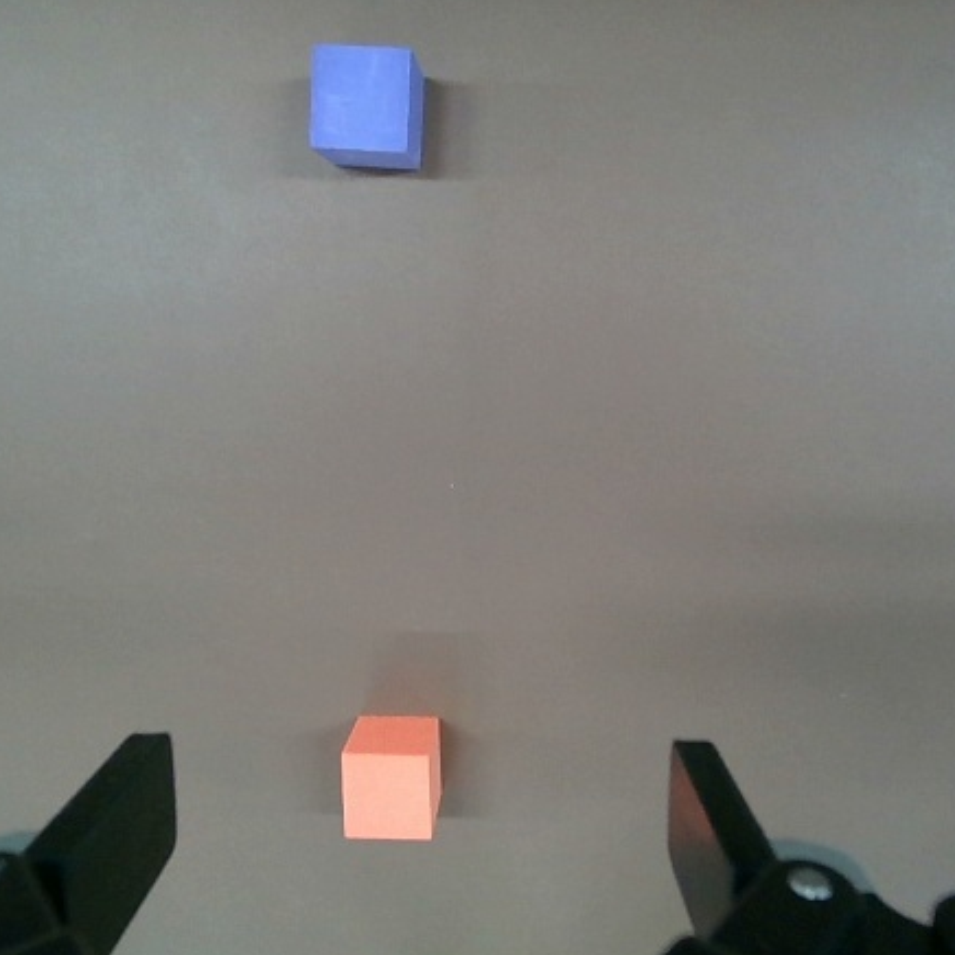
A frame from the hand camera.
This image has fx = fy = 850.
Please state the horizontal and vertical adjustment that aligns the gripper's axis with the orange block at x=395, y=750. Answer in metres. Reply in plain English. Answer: To line the gripper up with the orange block at x=395, y=750 in its own frame, it should move 0.05 m to the left and 0.20 m down.
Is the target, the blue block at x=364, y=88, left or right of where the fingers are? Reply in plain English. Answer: Measured against the claw, the blue block at x=364, y=88 lies left.
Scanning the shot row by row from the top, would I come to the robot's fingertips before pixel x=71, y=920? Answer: Yes.
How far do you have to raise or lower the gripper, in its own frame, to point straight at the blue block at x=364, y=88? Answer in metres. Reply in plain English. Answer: The up/down move of the end effector in its own frame that lines it up with the blue block at x=364, y=88 is 0.23 m up.
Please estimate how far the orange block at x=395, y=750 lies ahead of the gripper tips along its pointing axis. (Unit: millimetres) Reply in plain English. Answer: The axial distance from the jaws to the orange block at x=395, y=750 is 401 mm.
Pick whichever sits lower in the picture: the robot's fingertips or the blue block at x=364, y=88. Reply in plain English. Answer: The robot's fingertips are lower in the picture.
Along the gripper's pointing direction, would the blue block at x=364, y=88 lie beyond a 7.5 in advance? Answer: yes
